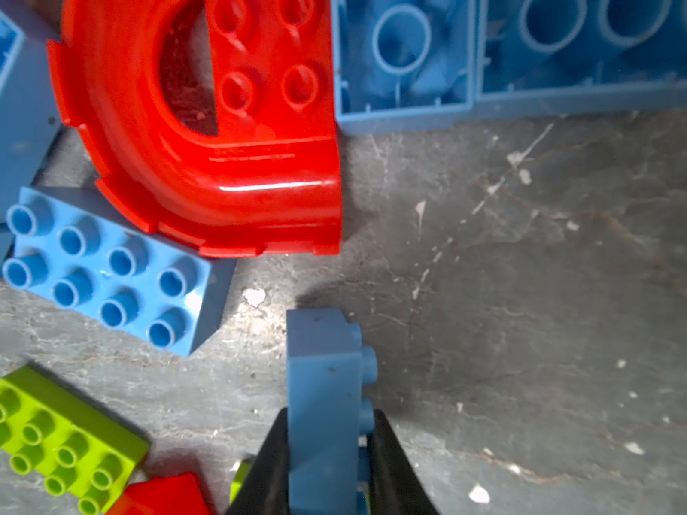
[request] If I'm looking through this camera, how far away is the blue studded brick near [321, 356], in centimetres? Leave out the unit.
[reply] 7.2
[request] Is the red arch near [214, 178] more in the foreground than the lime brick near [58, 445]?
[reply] Yep.
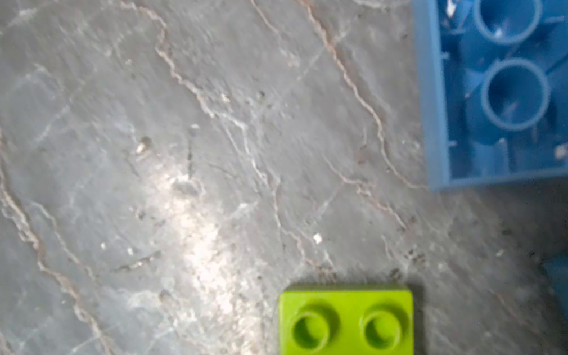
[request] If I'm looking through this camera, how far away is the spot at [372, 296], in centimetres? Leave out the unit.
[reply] 8.3
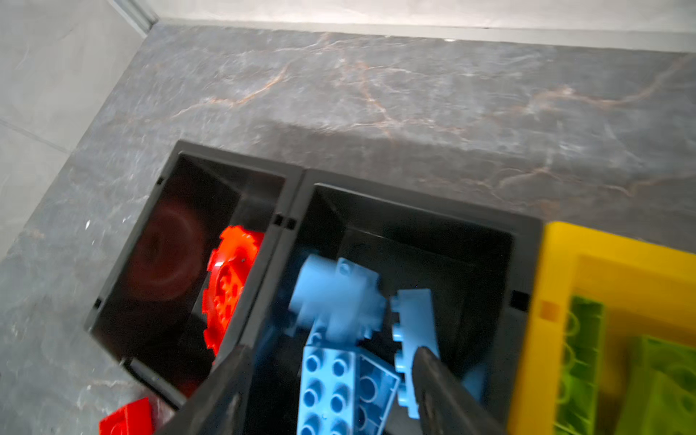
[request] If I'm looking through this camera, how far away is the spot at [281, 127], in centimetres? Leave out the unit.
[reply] 27.3
